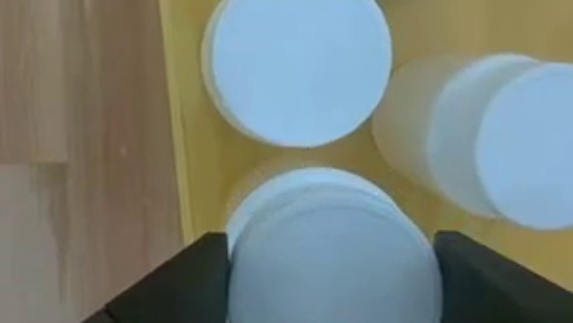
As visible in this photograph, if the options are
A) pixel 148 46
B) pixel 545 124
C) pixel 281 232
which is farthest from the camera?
pixel 148 46

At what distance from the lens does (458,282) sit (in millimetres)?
95

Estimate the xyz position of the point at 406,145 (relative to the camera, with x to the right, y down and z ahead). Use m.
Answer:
(0.033, -0.004, 0.168)

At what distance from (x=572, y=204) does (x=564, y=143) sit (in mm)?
14

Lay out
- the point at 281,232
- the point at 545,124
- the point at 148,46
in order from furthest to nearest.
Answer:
the point at 148,46
the point at 545,124
the point at 281,232

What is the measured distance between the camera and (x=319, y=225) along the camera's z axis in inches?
4.05

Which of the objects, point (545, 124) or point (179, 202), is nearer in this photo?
point (545, 124)

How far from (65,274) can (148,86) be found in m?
0.066

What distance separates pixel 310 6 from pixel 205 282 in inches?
2.44

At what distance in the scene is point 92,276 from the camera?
198 millimetres

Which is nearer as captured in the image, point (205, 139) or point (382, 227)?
point (382, 227)

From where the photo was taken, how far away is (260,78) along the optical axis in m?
0.123

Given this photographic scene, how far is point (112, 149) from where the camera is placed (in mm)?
192

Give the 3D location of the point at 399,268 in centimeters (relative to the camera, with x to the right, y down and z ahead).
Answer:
(1.9, 1.8, 10.4)

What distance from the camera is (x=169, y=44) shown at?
18.9 cm

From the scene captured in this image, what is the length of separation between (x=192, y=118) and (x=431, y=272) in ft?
0.355

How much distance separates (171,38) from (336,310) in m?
0.115

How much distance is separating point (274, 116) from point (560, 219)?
2.73 inches

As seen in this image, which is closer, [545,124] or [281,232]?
[281,232]

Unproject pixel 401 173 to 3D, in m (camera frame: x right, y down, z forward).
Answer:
(0.035, 0.004, 0.189)

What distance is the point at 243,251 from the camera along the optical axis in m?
0.103

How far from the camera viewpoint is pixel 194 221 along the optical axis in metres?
0.197

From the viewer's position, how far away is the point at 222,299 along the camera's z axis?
96 mm
